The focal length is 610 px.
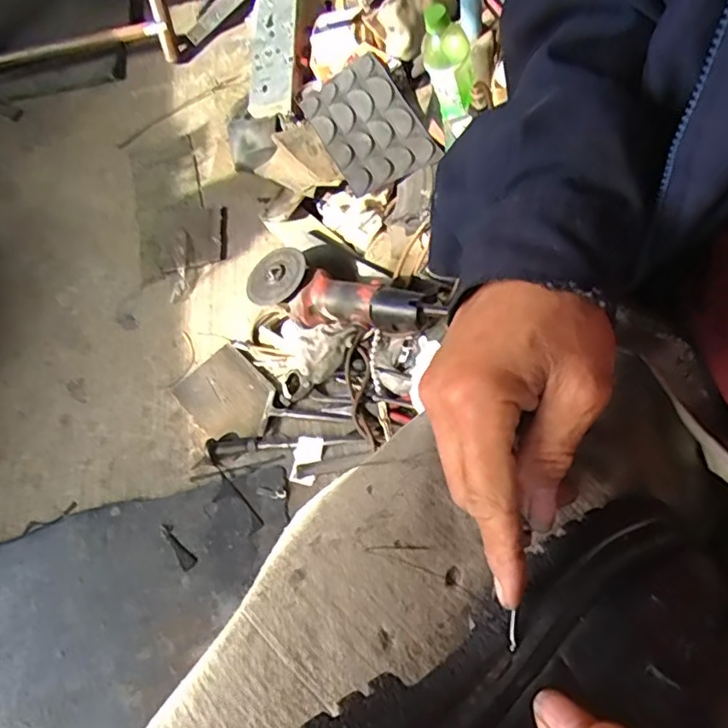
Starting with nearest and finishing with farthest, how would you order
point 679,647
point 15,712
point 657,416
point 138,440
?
1. point 679,647
2. point 657,416
3. point 15,712
4. point 138,440

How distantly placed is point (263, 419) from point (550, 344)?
0.600 m

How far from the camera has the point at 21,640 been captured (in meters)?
0.701

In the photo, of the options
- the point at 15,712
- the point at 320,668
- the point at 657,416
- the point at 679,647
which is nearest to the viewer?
the point at 679,647

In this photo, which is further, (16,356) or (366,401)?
(16,356)

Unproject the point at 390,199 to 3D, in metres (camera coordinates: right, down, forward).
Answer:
(0.035, -0.223, 0.833)

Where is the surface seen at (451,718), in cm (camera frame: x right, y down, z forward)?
(3.3, 13.5, 23.3)

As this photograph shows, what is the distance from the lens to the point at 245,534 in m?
0.742

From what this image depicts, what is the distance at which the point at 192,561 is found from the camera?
73.2 centimetres

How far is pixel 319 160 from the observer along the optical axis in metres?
0.836

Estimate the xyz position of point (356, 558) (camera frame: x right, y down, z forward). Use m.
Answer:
(-0.004, 0.096, 0.301)

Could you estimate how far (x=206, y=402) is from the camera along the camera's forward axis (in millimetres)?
815

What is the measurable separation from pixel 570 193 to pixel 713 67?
66 millimetres

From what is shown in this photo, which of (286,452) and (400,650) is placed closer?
(400,650)

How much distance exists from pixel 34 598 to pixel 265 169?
2.014 feet

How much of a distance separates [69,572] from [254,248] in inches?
19.28

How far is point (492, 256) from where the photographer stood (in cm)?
26.7

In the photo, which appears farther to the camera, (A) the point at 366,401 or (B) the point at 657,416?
(A) the point at 366,401

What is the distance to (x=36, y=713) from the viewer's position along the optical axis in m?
0.665

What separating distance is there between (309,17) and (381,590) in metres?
0.838

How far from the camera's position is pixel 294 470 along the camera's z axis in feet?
2.545

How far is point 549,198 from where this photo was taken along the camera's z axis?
0.269 m

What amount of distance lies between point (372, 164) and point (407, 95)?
0.114 meters
